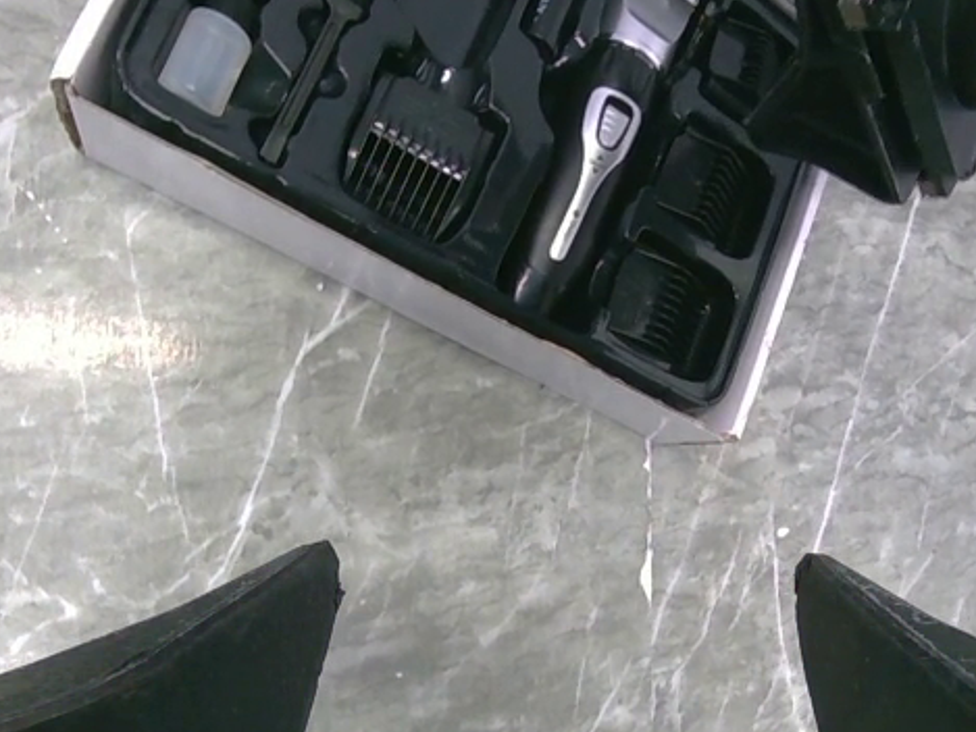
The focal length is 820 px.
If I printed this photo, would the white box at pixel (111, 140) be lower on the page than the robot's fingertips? No.
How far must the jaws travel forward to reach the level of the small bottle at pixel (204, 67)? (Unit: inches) 7.4 in forward.
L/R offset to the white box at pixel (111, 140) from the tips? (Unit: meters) Estimate: 0.160 m left.
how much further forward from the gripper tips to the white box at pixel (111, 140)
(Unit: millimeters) Looks like 174 mm.
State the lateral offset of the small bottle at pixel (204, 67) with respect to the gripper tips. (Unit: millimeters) Looks like 125 mm left.
